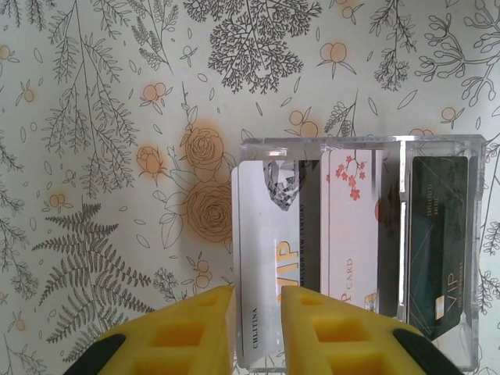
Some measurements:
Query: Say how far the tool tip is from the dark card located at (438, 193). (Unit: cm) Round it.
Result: 10 centimeters.
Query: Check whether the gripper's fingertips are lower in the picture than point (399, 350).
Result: No.
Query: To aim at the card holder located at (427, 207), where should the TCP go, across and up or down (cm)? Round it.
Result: 8 centimeters to the right, 0 centimeters up.
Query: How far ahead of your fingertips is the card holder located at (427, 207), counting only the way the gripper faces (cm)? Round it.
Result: 5 centimeters.
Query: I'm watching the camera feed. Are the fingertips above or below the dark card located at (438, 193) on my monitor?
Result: Below.
